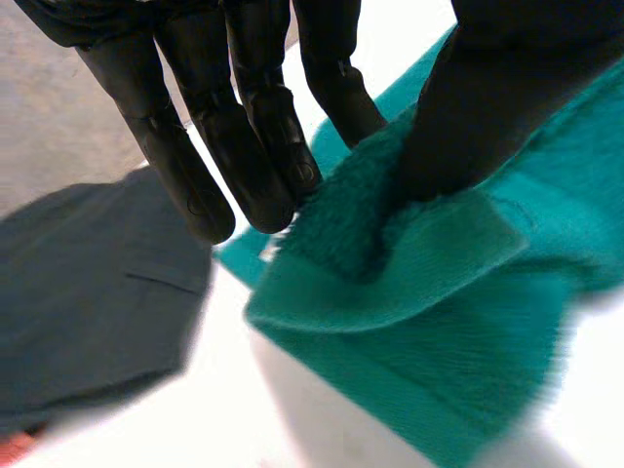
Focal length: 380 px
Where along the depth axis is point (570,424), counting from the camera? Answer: Around 14.1 centimeters
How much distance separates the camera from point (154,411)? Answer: Around 21.3 centimeters
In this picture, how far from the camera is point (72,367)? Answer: Around 22.1 centimeters
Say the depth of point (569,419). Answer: Around 14.2 centimeters
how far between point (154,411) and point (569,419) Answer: Around 20.0 centimeters
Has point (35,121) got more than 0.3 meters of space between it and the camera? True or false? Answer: True
